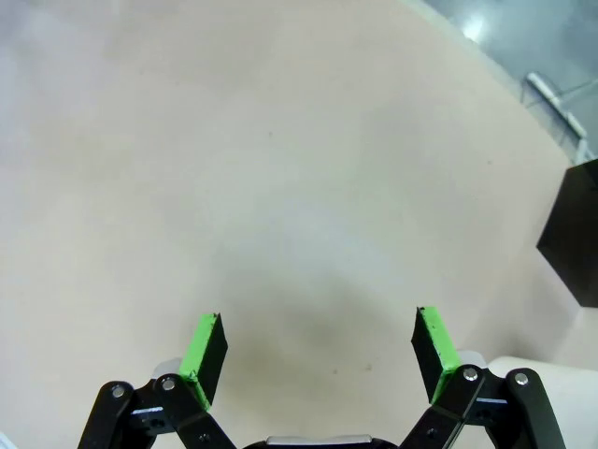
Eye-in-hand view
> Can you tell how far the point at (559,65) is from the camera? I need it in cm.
136cm
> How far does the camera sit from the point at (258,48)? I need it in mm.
261mm
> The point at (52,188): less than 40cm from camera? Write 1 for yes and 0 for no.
1
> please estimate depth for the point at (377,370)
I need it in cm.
25cm
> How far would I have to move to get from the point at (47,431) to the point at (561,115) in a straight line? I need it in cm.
210cm
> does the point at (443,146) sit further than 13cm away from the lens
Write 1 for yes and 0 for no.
1
